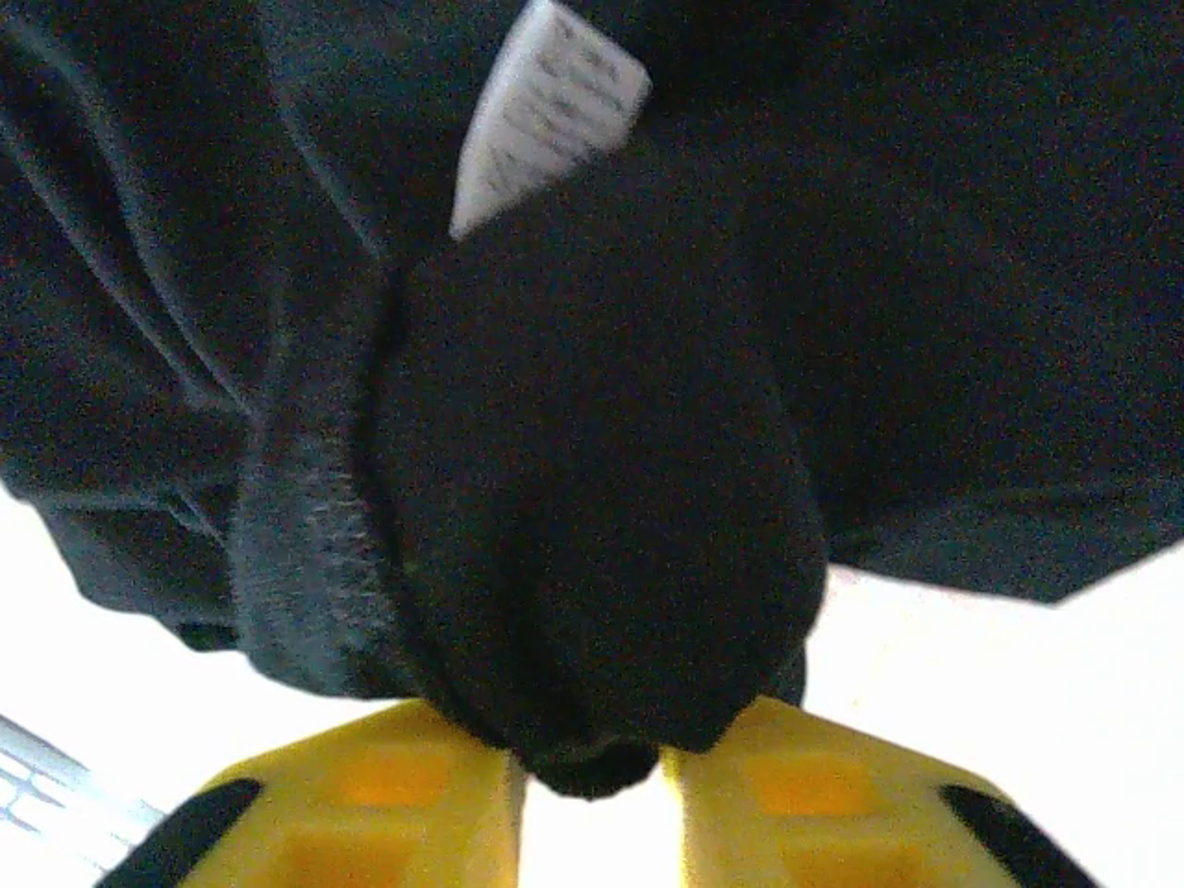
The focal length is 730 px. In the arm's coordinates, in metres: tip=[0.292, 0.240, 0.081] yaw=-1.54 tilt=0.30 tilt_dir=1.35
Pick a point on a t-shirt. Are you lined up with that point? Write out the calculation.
T-shirt: at (592, 518)
Where the gripper would land: (598, 703)
Error right in the picture ≈ 0.002 m
Error up in the picture ≈ 0.034 m
Picture right, in the arm's axes = (cos(yaw), sin(yaw)) = (cos(-1.54), sin(-1.54)) = (0.031, -1.000)
Picture up, in the arm's axes = (-sin(yaw), cos(yaw)) = (1.000, 0.031)
Move = error right × picture right + error up × picture up = 0.002 × (0.031, -1.000) + 0.034 × (1.000, 0.031) = (0.034, -0.001) m
Target = tip + move = (0.292, 0.240) + (0.034, -0.001) = (0.326, 0.239) m
Distance to move = √(0.034² + (-0.001)²) = 0.034 m
Lined up (within 0.02 m)? 0.034 ≥ 0.02, so no
